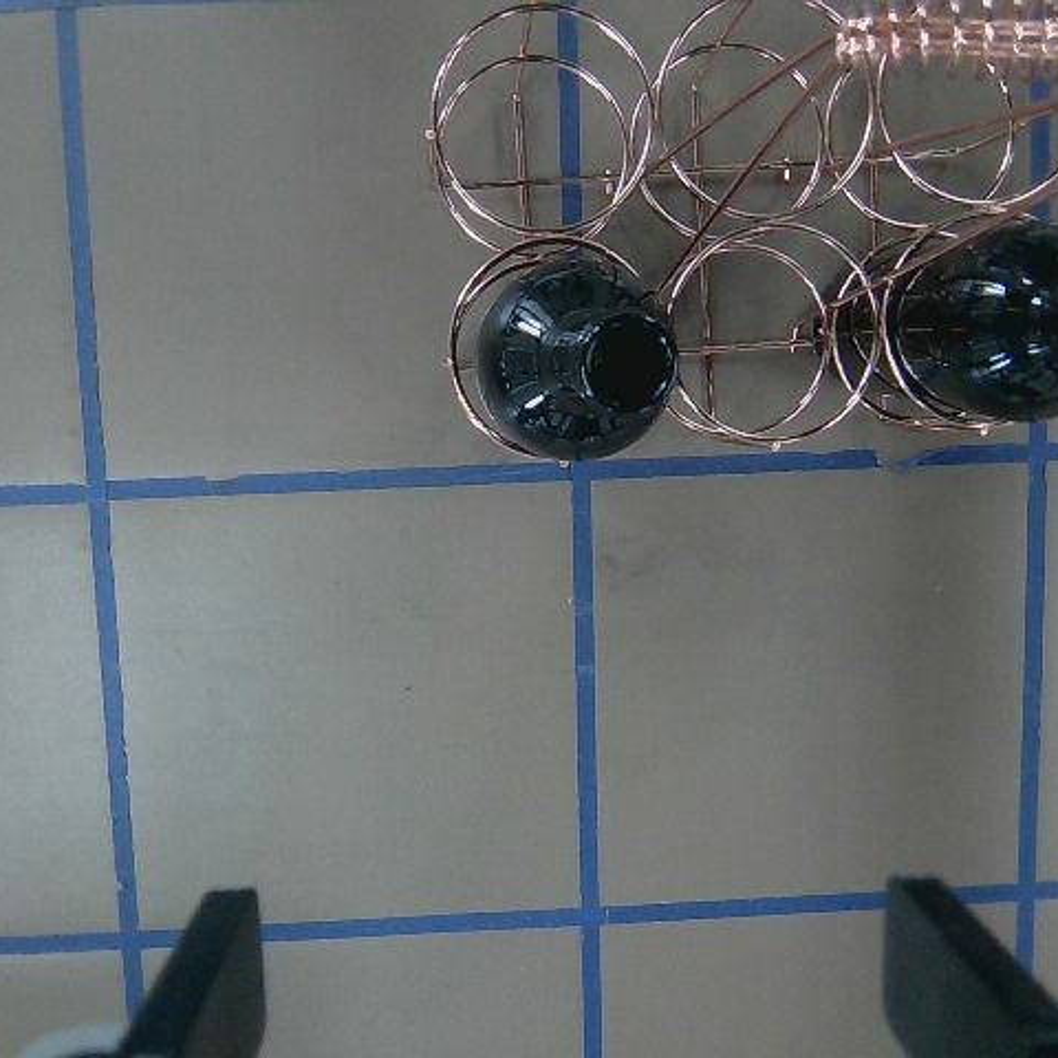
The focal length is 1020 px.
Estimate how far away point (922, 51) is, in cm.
19.6
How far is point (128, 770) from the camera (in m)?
0.529
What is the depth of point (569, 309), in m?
0.348
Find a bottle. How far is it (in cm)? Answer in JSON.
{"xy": [576, 351], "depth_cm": 27.0}
